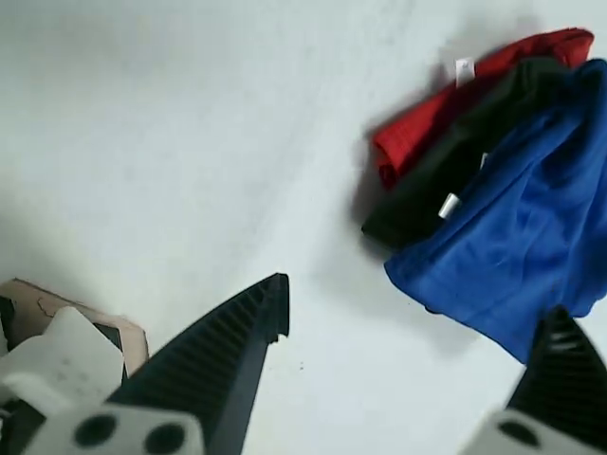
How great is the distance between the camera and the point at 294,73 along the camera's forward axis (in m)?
0.25

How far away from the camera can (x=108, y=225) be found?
23.0 centimetres

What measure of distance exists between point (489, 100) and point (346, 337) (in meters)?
0.17

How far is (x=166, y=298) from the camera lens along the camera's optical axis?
0.25 meters

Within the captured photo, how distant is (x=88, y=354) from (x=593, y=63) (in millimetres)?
282

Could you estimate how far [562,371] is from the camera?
0.290 feet

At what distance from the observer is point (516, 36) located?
0.29 metres

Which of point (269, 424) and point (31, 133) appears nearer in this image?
point (31, 133)

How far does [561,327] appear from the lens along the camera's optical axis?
0.10m

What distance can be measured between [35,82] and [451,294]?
23.2 centimetres

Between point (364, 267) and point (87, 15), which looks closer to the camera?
point (87, 15)

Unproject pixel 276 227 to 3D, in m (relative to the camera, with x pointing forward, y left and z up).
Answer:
(0.260, 0.013, -0.003)

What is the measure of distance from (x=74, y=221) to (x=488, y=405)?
1.086 feet

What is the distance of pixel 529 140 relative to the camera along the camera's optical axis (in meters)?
0.22

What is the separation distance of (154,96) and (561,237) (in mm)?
234

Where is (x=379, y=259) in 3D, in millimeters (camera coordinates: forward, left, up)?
(288, -55, -25)

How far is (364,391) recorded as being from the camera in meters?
0.31

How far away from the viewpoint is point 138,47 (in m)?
0.22

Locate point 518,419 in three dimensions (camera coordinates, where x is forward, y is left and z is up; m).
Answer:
(0.073, -0.037, -0.033)

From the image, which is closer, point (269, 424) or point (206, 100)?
point (206, 100)

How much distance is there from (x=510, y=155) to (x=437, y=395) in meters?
0.20
